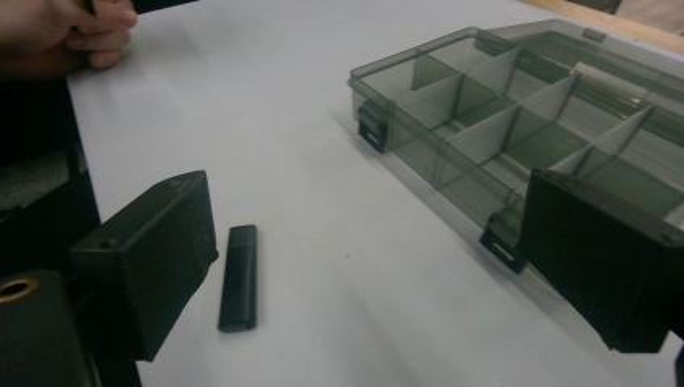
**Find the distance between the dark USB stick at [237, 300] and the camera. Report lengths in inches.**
7in

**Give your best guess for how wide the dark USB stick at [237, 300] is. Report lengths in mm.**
16mm

